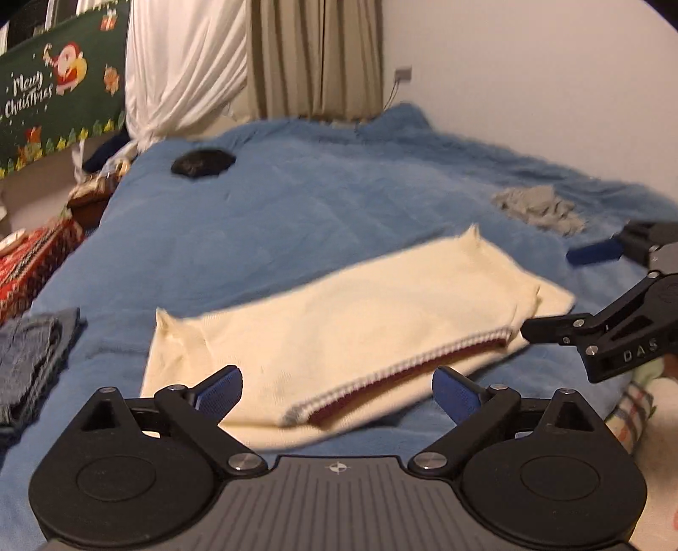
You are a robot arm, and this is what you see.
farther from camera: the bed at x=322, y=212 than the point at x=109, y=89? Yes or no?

No.

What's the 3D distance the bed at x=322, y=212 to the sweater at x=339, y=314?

Approx. 28.6cm.

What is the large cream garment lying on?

It is lying on the blue bed cover.

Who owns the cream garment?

I can't tell from the photo who owns it.

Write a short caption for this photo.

Black robot grippers reach toward a cream garment spread out on a blue-covered bed.

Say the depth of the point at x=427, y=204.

Approx. 51.2cm.

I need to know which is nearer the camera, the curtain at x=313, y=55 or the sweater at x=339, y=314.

The sweater.

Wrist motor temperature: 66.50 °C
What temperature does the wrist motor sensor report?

The wrist motor sensor reports 66.50 °C.

